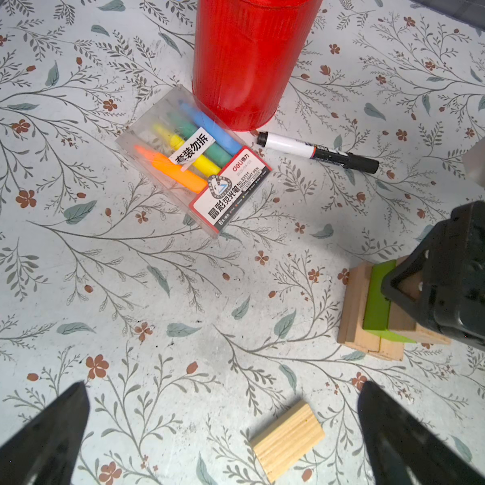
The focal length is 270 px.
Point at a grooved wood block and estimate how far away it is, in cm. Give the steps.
Position in the image: (288, 439)
Edge pixels: (260, 463), (314, 417)
Span in the image = √((314 − 260)² + (463 − 417)²) = 71 px
Real span ≈ 5.9 cm
Distance from the camera = focal length × real span ÷ span in the image = 270 × 5.9 ÷ 71 = 22.4 cm
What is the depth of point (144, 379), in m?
0.242
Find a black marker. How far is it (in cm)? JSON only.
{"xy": [317, 152], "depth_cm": 31.1}
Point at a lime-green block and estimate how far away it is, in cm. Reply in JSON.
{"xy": [378, 298], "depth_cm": 24.5}
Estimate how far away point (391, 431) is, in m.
0.076
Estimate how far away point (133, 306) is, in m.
0.255
